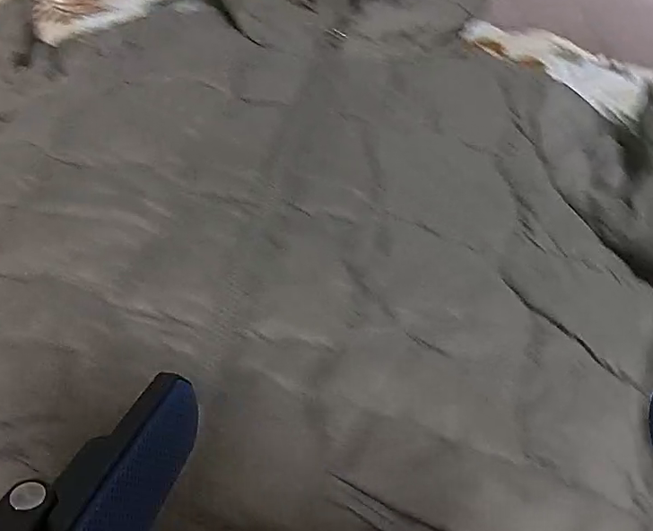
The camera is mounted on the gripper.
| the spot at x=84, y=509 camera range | 7.3 cm |
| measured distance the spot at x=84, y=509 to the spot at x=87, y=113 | 35.4 cm |
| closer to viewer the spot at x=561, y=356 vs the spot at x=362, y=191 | the spot at x=561, y=356 |
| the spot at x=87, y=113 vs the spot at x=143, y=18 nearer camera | the spot at x=87, y=113 |
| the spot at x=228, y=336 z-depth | 26.8 cm |
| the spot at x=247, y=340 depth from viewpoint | 26.6 cm |
